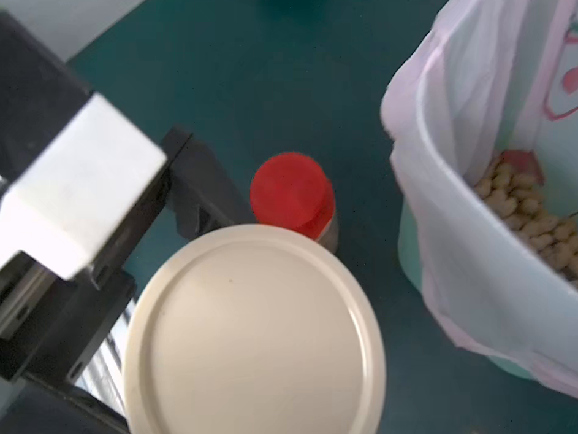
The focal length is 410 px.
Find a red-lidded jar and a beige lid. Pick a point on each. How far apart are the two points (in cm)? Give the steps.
Red-lidded jar: pixel (292, 196), depth ≈ 34.3 cm
Beige lid: pixel (253, 371), depth ≈ 11.8 cm
Difference in the image plane ≈ 7.0 cm
Depth difference = 34.3 − 11.8 = 22.5 cm
Distance = √(difference in the image plane² + depth difference²) = √(7.0² + 22.5²) = 23.6 cm
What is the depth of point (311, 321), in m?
0.121
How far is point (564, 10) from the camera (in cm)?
24.8
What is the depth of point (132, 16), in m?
0.641
